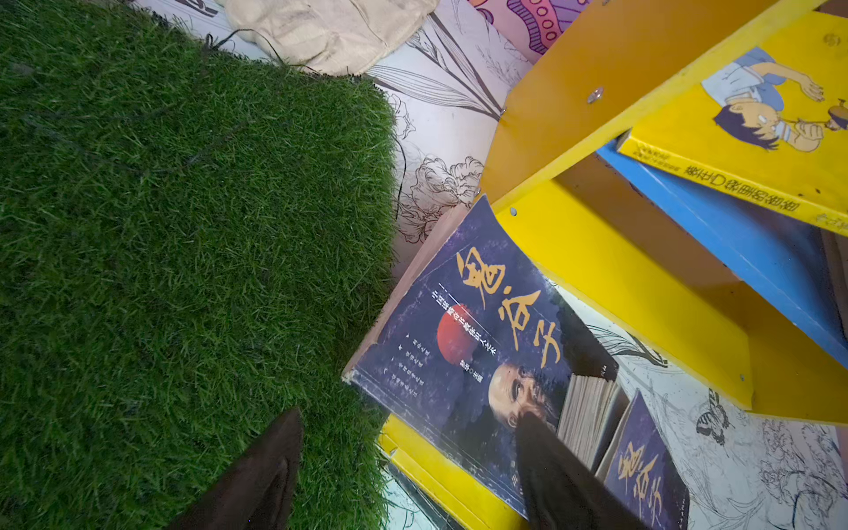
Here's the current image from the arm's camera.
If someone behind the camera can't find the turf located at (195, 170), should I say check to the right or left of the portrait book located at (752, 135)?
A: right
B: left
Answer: B
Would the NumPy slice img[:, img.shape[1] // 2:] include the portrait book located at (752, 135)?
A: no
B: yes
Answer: B
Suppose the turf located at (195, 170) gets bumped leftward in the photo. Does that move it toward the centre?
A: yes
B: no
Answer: B
